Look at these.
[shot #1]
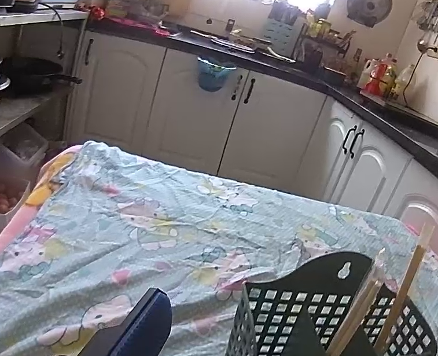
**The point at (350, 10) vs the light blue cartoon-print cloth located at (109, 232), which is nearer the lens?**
light blue cartoon-print cloth located at (109, 232)

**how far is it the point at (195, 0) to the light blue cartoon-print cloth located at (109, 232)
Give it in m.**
1.90

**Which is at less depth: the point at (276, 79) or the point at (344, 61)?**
point at (276, 79)

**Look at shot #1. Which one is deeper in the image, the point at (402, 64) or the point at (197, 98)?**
point at (402, 64)

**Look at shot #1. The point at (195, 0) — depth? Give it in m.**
2.01

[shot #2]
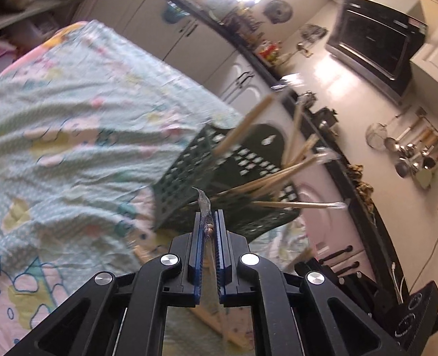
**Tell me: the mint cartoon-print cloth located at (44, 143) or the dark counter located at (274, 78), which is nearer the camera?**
mint cartoon-print cloth

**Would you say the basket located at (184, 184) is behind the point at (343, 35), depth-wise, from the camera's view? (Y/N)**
N

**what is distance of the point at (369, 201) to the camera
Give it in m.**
0.88

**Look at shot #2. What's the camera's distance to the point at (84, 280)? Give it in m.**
0.15

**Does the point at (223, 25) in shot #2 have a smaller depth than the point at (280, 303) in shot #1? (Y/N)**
N

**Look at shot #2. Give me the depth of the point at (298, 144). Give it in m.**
0.82

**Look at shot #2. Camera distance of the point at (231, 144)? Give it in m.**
0.19

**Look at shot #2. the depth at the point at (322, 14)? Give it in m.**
1.58

